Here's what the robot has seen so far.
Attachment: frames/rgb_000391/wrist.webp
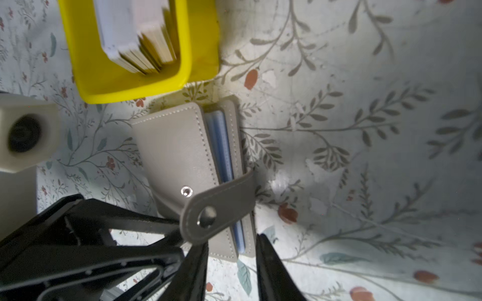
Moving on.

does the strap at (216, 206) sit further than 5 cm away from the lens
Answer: Yes.
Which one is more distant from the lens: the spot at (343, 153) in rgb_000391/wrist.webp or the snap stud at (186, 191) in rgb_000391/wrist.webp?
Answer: The snap stud at (186, 191) in rgb_000391/wrist.webp.
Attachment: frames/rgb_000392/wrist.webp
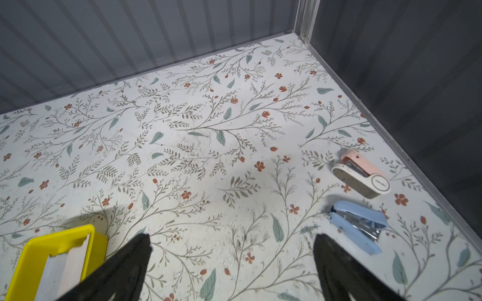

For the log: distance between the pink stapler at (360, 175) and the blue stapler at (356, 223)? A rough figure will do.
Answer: 7 cm.
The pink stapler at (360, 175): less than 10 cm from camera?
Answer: No.
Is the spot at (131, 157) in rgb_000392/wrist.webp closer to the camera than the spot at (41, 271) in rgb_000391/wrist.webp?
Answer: No.
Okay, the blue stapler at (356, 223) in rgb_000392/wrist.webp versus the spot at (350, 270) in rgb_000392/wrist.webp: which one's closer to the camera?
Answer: The spot at (350, 270) in rgb_000392/wrist.webp.
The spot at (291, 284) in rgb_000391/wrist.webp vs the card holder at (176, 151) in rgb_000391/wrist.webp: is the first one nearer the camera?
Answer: Yes.
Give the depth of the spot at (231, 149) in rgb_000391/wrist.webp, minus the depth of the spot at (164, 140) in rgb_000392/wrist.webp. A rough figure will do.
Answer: -22 cm.
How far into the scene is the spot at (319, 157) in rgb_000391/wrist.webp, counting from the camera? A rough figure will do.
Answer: 9 cm.
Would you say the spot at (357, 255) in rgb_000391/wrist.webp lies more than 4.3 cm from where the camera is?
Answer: Yes.
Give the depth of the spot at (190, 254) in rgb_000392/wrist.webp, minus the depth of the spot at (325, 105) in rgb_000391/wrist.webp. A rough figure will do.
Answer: 15 cm.
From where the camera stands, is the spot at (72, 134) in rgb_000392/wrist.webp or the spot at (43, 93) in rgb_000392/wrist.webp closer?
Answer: The spot at (72, 134) in rgb_000392/wrist.webp.
